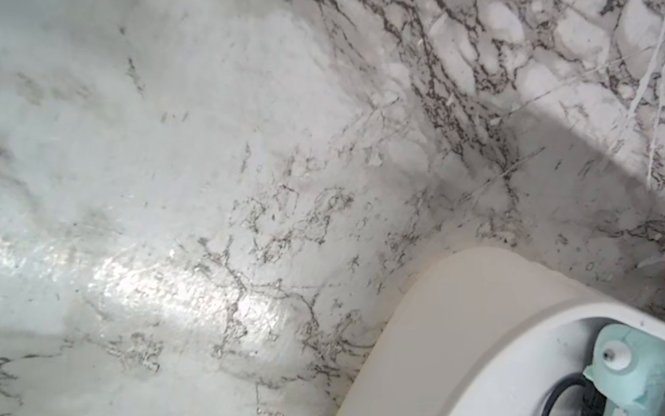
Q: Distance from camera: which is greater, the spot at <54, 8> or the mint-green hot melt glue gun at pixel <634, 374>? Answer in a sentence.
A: The mint-green hot melt glue gun at pixel <634, 374> is further.
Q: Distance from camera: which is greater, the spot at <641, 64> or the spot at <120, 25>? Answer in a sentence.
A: The spot at <641, 64> is further.
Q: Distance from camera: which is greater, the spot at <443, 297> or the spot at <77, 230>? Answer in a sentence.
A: The spot at <443, 297> is further.
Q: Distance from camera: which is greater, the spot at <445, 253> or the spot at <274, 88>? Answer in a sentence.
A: The spot at <445, 253> is further.
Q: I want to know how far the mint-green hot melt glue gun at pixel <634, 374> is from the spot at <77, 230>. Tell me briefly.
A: Approximately 0.255 metres.
